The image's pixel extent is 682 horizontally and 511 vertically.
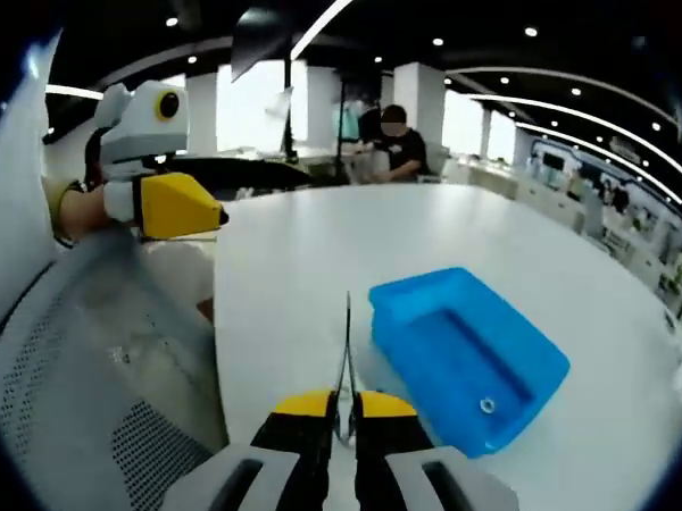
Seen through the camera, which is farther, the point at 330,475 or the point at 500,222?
the point at 500,222

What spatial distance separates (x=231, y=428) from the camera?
0.133 meters

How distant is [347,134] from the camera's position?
175.8 cm

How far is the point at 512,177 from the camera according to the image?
2252 mm

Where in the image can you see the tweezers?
(347, 345)

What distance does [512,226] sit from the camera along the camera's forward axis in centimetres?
55.3

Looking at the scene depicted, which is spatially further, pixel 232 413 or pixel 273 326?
pixel 273 326

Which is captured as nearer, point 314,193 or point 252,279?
point 252,279

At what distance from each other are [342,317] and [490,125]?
239.57 inches

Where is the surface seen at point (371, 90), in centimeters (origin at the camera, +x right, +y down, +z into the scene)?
(21.6, -122.6, 146.1)

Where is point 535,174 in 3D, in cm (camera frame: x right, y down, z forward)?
(430.4, -191.4, 382.3)

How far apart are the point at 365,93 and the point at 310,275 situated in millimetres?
1729

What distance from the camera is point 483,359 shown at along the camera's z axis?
18.9 cm

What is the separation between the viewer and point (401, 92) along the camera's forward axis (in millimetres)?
3133

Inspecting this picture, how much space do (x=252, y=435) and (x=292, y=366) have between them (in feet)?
0.244

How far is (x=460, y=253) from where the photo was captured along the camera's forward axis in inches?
15.40

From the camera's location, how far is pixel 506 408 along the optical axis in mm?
138

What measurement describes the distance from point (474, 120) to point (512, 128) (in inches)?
55.63
